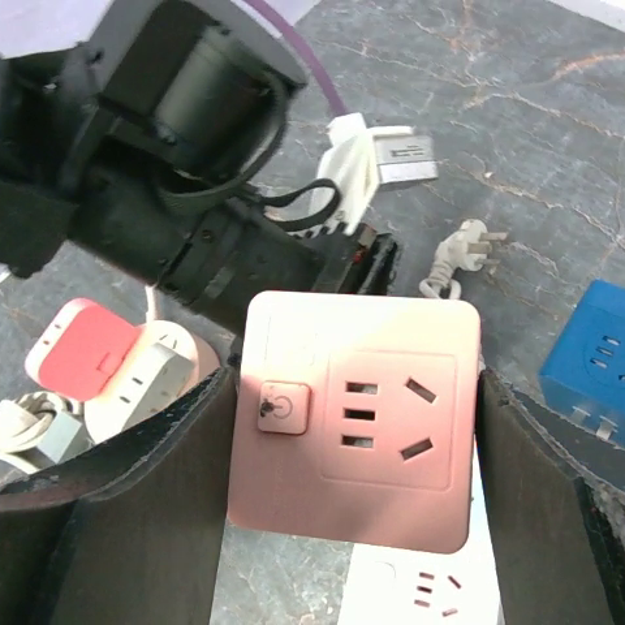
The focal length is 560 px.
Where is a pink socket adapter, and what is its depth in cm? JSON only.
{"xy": [352, 445], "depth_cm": 13.6}
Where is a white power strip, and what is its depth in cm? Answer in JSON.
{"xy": [409, 586], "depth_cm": 27.9}
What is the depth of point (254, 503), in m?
0.13
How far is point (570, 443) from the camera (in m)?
0.10
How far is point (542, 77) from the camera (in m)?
0.42
